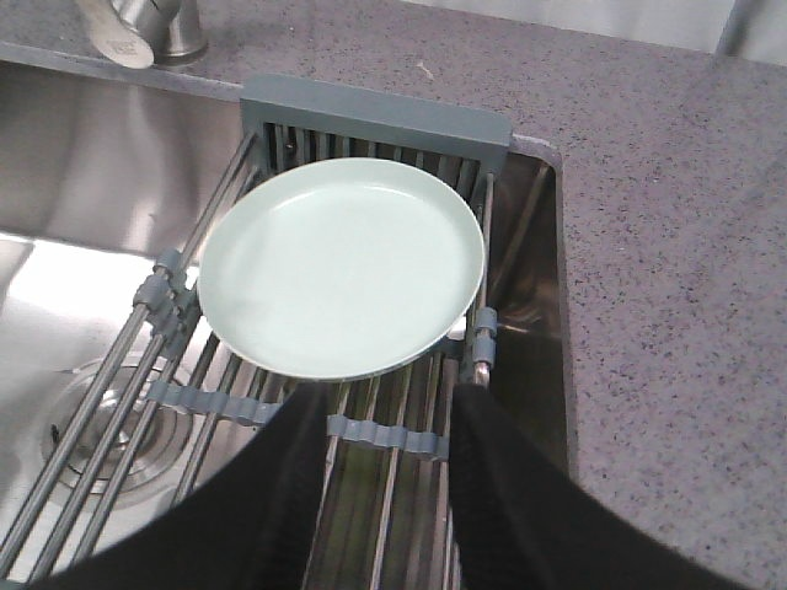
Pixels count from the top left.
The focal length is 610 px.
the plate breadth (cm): 17.9
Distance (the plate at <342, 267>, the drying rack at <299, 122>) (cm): 11.6
